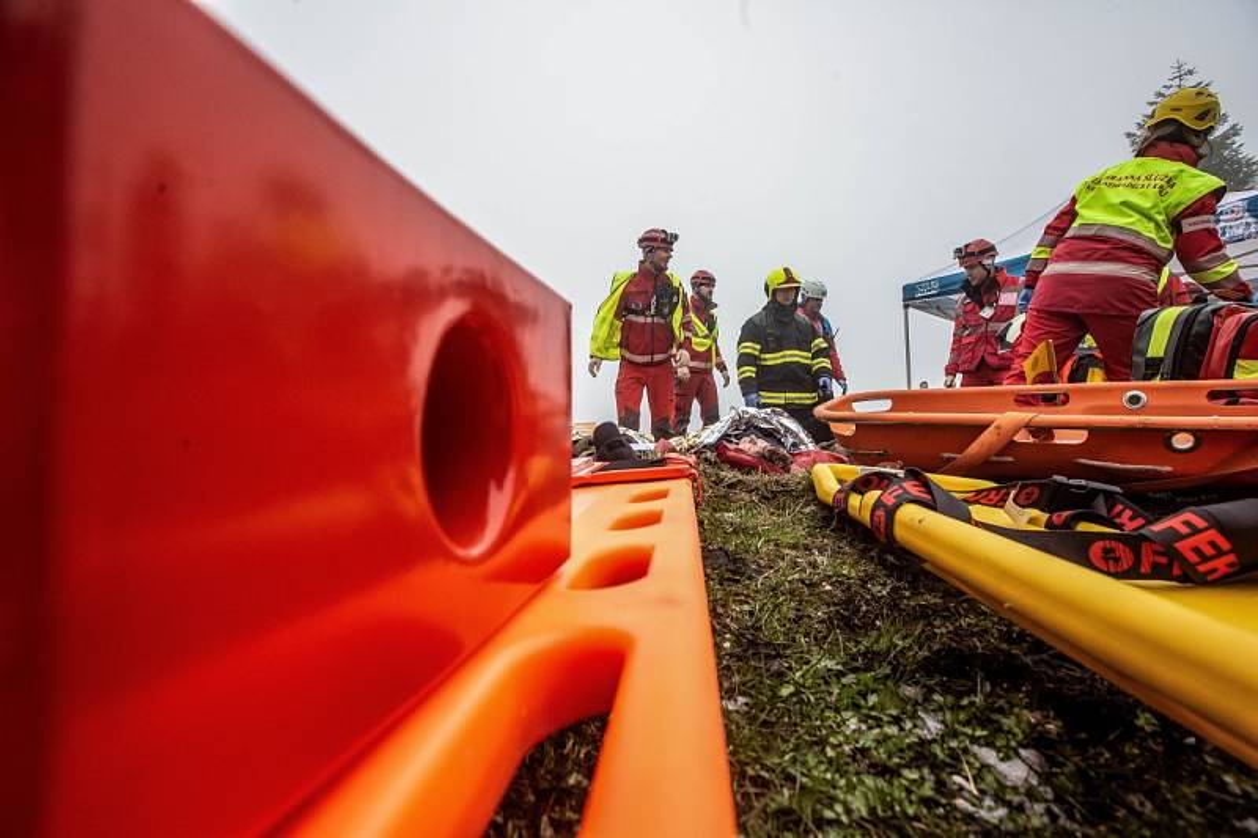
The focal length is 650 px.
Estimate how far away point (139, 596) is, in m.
0.662
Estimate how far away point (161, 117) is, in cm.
66.8
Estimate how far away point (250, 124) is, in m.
0.711
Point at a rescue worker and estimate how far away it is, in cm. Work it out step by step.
Position in the image: (645, 335)
Edge pixels: (636, 430), (651, 228)
Size in pixels = sqrt((651 - 636)**2 + (430 - 228)**2) = 203 px
Real size ~ 144.4 cm
Distance = focal length * real size / size in pixels = 650 * 144.4 / 203 = 462.4 cm
